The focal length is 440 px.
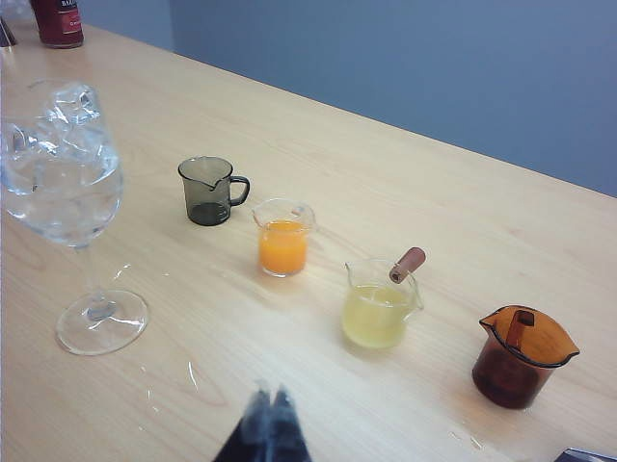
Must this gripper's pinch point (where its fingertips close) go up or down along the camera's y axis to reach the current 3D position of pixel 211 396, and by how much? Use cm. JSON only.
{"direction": "down", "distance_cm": 9.0}

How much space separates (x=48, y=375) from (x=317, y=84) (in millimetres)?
1792

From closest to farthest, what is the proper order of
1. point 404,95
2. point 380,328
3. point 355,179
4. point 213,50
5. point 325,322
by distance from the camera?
point 380,328, point 325,322, point 355,179, point 404,95, point 213,50

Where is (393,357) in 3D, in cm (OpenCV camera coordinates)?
(6.9, 11.1, 38.0)

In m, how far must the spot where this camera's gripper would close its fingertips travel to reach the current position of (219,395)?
0.266

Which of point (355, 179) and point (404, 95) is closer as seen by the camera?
point (355, 179)

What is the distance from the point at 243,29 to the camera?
2.089 m

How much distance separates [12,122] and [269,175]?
1.191ft

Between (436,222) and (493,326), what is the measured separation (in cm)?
23.3

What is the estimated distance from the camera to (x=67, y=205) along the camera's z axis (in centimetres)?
28.3

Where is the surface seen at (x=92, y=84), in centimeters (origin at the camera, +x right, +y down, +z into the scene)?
(-41.2, -27.0, 81.8)

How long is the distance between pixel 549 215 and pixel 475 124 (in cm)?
112.7

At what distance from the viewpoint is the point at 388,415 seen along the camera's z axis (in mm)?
336

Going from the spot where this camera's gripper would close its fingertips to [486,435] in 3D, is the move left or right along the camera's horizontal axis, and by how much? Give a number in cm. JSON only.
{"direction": "right", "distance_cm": 13.8}

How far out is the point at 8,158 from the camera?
26.7 cm

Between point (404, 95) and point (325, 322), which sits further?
point (404, 95)

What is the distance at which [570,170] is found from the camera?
150.1 cm

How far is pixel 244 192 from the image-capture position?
540mm

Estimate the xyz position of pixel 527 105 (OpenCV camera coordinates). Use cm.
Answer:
(72.0, -41.9, 148.5)

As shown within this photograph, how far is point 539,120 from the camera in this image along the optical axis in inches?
58.48

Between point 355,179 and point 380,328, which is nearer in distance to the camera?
point 380,328

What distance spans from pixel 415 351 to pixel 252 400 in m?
0.148

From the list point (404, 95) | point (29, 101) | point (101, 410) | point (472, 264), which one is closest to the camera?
point (29, 101)

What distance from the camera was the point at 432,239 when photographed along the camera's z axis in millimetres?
523

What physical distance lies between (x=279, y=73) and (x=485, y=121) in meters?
0.980

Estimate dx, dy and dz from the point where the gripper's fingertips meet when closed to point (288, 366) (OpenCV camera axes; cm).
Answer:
(-1.2, 7.6, 26.8)

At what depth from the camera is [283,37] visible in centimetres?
195.0
